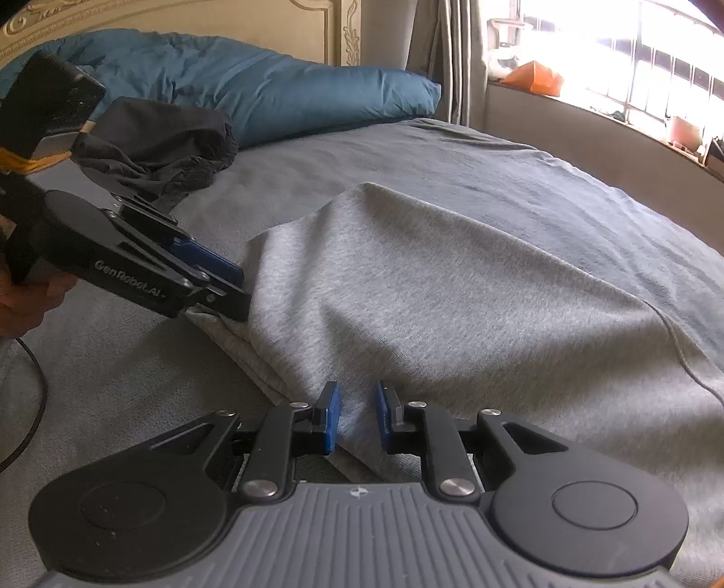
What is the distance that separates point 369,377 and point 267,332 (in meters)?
0.062

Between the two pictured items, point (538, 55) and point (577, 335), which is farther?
point (538, 55)

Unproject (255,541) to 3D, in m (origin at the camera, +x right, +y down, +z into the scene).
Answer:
(-0.017, 0.037, 0.044)

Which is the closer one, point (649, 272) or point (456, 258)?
point (456, 258)

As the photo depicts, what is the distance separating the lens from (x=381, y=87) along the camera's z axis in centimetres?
72.7

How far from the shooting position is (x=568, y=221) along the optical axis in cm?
36.4

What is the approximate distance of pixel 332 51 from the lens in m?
1.038

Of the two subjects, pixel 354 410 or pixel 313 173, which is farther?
pixel 313 173

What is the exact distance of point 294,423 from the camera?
9.1 cm

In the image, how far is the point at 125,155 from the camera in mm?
354

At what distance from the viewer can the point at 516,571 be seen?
3.7cm

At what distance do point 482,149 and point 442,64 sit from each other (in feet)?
2.823

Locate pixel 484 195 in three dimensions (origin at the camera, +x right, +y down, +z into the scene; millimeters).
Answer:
(164, -156, 408)

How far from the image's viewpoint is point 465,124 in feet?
4.122

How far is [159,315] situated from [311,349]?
0.487 ft

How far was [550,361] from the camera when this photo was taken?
0.536ft

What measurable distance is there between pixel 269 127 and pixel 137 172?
28.3cm

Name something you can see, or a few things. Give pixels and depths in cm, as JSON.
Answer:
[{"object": "grey garment", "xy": [453, 290], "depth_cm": 21.0}, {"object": "blue pillow", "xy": [281, 91], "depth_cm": 55.7}, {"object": "dark crumpled cloth", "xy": [159, 140], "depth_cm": 40.7}]
